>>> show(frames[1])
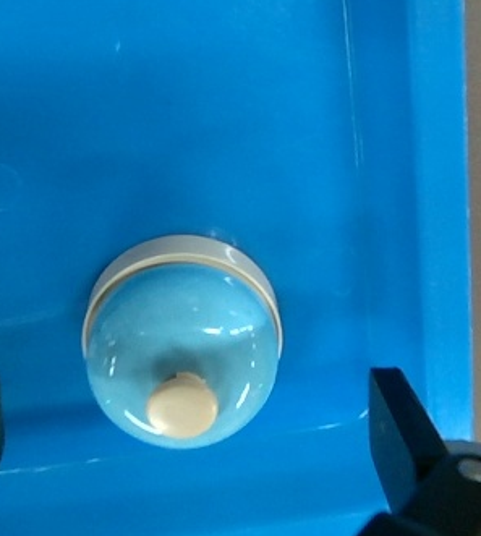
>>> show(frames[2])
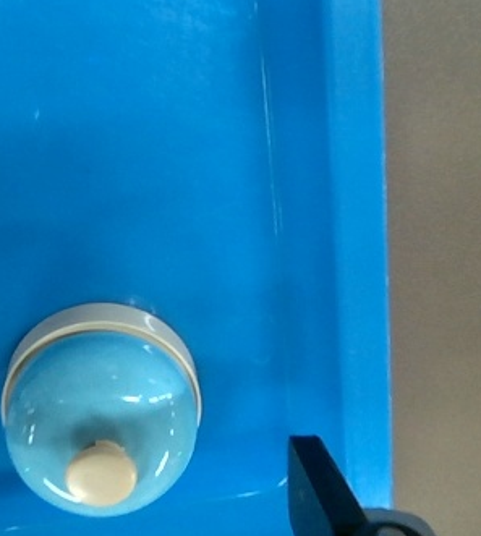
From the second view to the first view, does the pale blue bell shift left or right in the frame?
Right.
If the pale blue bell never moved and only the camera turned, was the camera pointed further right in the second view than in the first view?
Yes.
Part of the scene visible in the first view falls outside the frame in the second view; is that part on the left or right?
Left.
